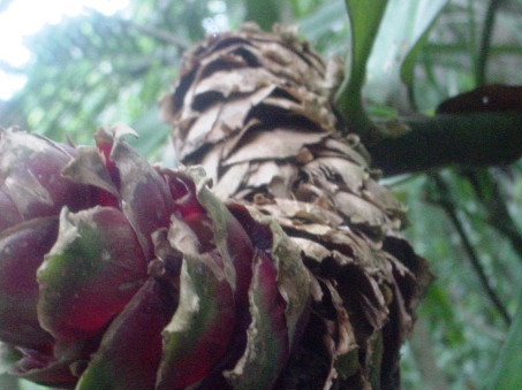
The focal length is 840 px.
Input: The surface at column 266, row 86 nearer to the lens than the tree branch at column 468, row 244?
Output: Yes
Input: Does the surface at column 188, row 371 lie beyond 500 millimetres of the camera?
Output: No
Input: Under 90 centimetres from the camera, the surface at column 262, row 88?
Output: Yes
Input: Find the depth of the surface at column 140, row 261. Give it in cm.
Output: 34.3 centimetres
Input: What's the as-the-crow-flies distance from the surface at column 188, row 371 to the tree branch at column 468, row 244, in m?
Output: 0.450 metres
